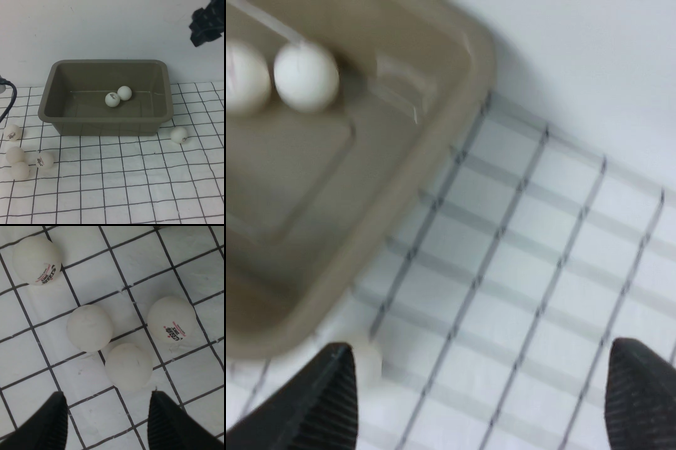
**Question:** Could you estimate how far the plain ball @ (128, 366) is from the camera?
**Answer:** 22.1 cm

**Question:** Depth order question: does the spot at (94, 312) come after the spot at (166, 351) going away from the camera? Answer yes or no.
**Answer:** no

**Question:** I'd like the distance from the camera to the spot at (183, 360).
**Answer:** 26.1 cm

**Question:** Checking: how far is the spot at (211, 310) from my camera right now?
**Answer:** 26.8 cm

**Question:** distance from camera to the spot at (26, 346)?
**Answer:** 25.0 cm

